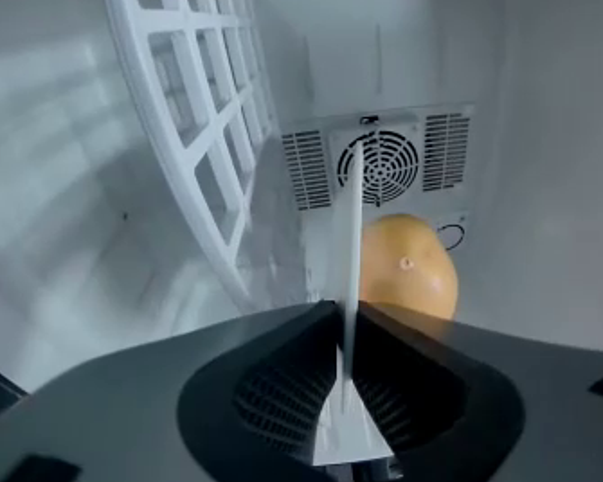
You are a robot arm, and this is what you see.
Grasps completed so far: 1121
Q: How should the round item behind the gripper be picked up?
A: Gently, without squeezing hard
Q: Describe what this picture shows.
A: A gripper with dark fingers holds a thin white piece inside a pale compartment, with a round orange-yellow item, a vented fan cover and a white lattice rack in view.
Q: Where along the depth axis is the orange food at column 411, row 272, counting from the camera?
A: ~5.0 inches
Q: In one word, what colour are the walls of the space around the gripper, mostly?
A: White
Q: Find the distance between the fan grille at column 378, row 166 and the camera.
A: ~9.6 inches
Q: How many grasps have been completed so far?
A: 1121 grasps
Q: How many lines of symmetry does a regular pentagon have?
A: A regular pentagon has five lines of symmetry.
